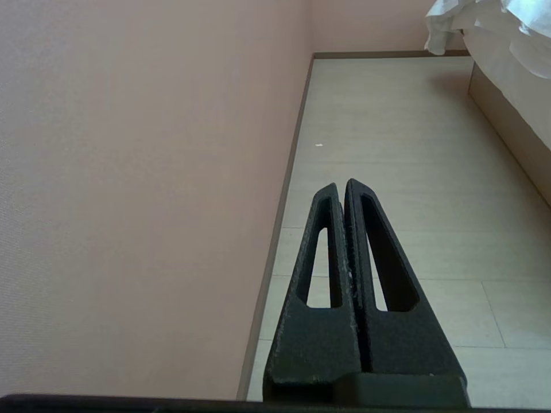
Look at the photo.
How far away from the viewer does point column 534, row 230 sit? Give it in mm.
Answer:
Close to 1058 millimeters.
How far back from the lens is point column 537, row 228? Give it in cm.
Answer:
Maybe 106.5 centimeters.
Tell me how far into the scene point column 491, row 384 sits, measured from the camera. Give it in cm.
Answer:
73.2 centimeters, roughly.
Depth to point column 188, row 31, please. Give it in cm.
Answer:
51.2 centimeters, roughly.
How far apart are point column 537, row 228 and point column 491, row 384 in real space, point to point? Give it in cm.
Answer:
~57.1 centimeters
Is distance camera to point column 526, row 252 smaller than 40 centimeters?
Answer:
No.
